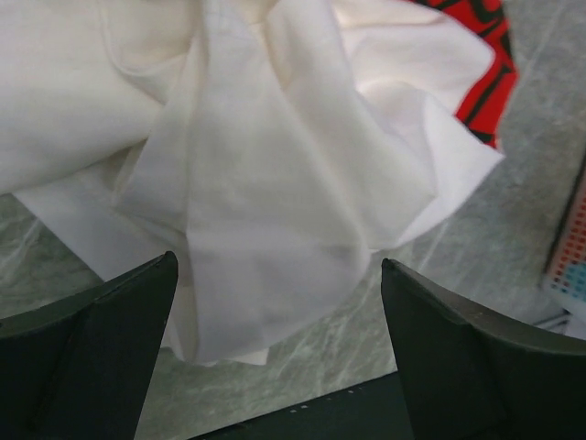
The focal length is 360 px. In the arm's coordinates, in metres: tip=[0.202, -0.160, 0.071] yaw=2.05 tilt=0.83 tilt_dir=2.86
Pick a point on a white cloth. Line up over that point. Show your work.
White cloth: pixel (276, 141)
Going straight down, the gripper lands at: (261, 254)
Error right in the image ≈ 0.010 m
Error up in the image ≈ 0.048 m
Image right, in the arm's axes = (cos(yaw), sin(yaw)) = (cos(2.05), sin(2.05)) = (-0.461, 0.887)
Image up, in the arm's axes = (-sin(yaw), cos(yaw)) = (-0.887, -0.461)
Move = error right × image right + error up × image up = 0.010 × (-0.461, 0.887) + 0.048 × (-0.887, -0.461) = (-0.047, -0.013) m
Target = tip + move = (0.202, -0.160) + (-0.047, -0.013) = (0.155, -0.173) m
Distance to move = √((-0.047)² + (-0.013)²) = 0.049 m
Lined up to begin with (within 0.02 m)? 0.049 ≥ 0.02, so no
